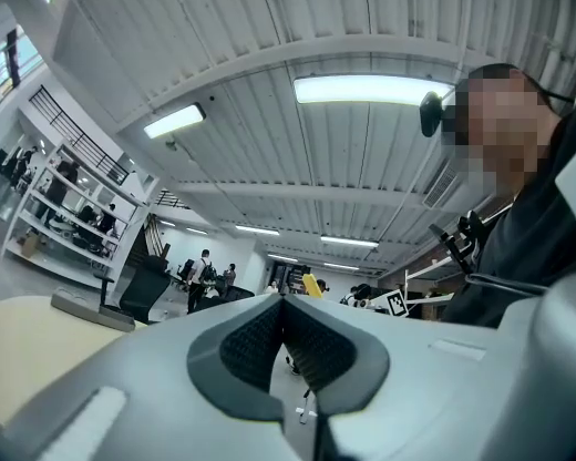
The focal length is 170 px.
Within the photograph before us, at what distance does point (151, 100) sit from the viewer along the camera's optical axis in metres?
1.44

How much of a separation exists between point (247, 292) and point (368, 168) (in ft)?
6.82

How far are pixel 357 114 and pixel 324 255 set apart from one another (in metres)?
4.47

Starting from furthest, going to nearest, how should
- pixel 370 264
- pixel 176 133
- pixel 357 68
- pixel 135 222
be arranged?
pixel 370 264 → pixel 135 222 → pixel 176 133 → pixel 357 68

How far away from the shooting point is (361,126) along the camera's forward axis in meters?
1.49

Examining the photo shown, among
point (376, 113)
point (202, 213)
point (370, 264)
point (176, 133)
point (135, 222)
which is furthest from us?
point (370, 264)

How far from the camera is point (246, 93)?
4.568 ft

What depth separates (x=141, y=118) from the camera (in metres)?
1.79

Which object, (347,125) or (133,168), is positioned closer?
(347,125)

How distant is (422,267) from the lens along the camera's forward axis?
3.30m

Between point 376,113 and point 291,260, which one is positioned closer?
point 376,113

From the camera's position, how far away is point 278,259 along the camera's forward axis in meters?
5.78

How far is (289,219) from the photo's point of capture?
4130mm

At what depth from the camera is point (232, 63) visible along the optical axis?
958 millimetres

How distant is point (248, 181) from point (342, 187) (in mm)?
1681

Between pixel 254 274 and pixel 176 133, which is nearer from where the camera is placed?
pixel 176 133

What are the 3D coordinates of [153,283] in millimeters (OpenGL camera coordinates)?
(-1380, -584, -1431)

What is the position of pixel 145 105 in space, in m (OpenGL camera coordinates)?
(-1.890, 1.600, -1.410)

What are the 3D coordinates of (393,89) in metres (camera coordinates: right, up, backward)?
(0.734, 0.928, -0.789)

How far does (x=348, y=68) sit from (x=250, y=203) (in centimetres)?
321.8

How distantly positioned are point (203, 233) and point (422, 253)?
21.552ft

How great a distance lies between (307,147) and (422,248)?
341.0 centimetres

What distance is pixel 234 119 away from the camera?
1.73 m
